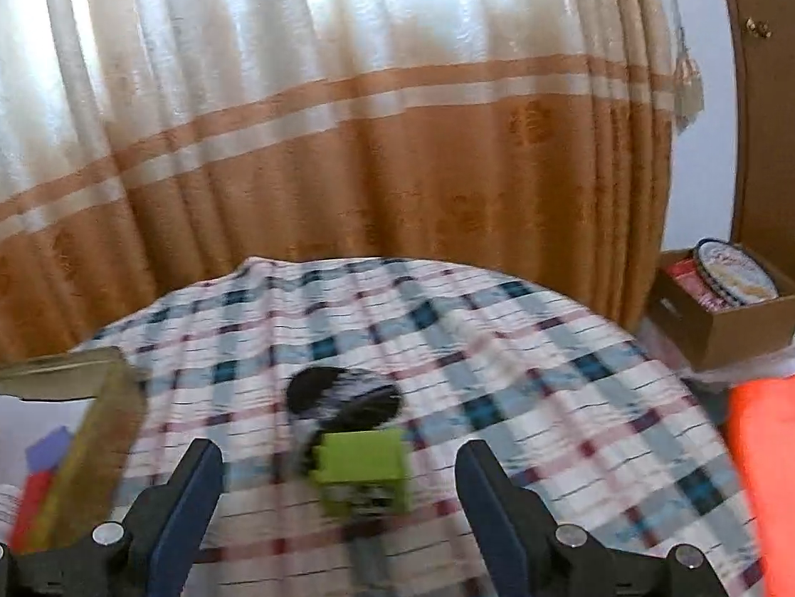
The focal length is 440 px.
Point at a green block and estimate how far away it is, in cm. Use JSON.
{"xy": [361, 469], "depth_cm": 19.2}
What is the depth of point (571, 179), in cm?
61.5
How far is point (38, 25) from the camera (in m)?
0.406
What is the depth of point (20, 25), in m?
0.393
